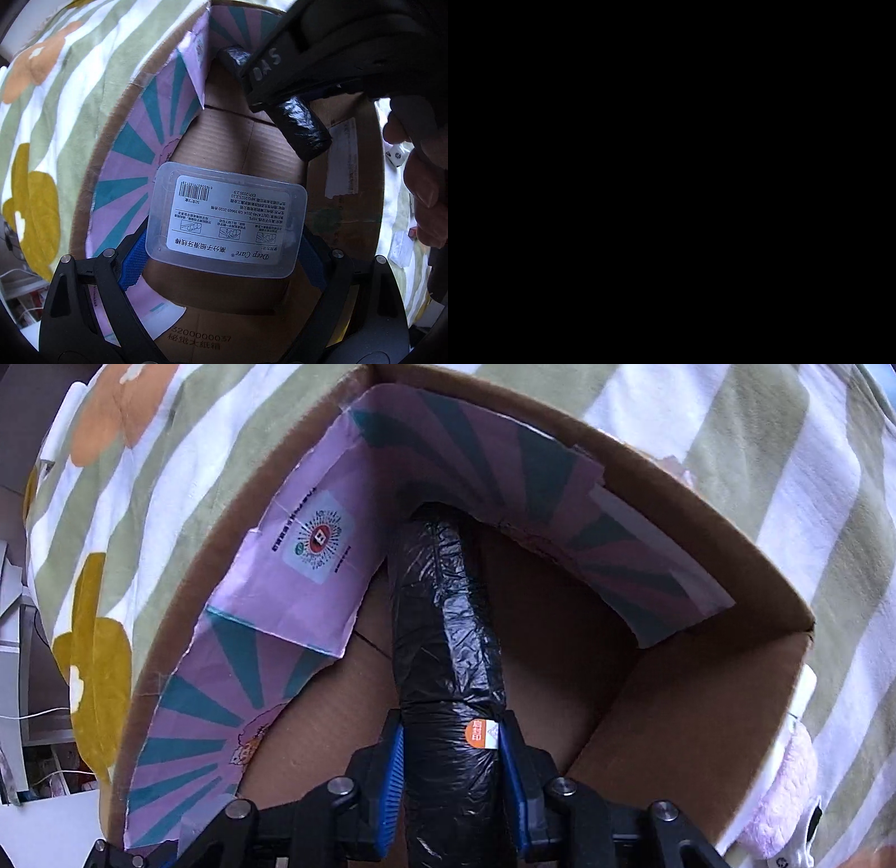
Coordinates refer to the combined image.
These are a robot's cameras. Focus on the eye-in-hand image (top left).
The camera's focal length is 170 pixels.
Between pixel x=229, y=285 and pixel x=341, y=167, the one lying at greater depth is pixel x=229, y=285.
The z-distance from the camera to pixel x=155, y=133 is 0.12 metres.
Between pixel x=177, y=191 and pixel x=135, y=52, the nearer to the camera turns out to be pixel x=177, y=191.
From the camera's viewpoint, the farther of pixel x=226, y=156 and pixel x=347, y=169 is pixel x=226, y=156.
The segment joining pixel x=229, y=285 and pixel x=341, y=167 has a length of 0.15 metres.
